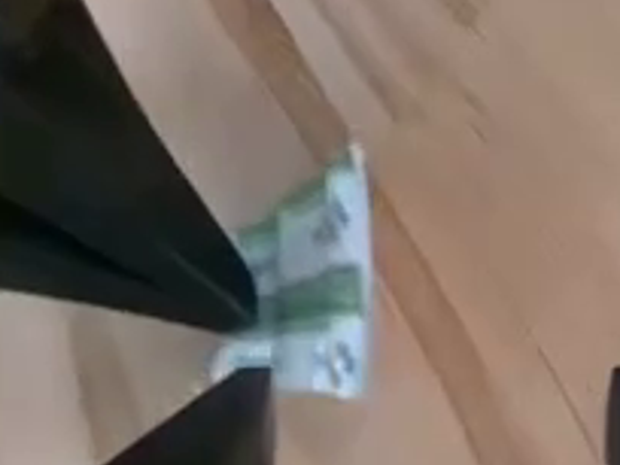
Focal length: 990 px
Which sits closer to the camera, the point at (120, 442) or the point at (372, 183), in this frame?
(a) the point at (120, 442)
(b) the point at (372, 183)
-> (b) the point at (372, 183)
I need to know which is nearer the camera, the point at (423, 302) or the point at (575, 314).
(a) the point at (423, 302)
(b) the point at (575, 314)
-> (b) the point at (575, 314)
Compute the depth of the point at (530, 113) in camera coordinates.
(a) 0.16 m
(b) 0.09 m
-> (a) 0.16 m
